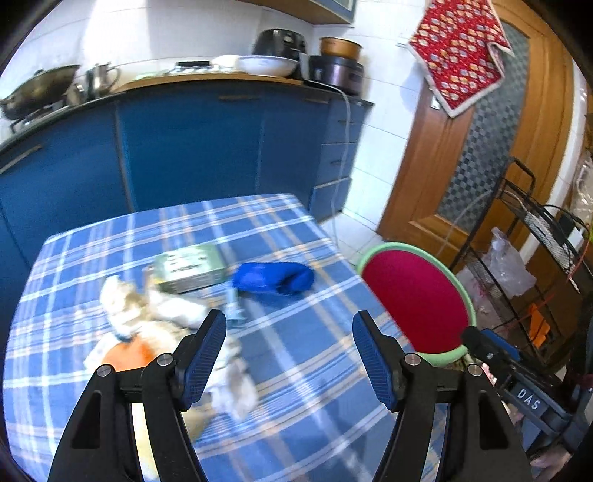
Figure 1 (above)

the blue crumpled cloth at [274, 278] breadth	35 mm
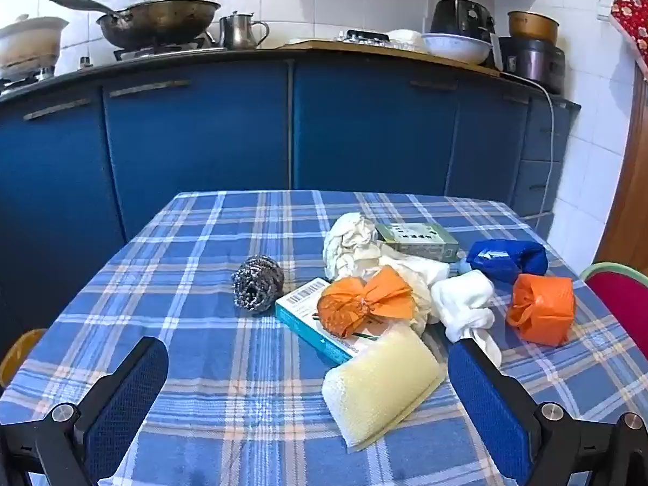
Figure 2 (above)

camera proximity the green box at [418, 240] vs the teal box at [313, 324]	the teal box
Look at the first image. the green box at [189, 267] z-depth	249 mm
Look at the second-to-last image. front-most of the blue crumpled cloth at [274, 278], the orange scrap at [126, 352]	the orange scrap
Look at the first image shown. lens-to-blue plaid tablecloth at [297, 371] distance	203 mm
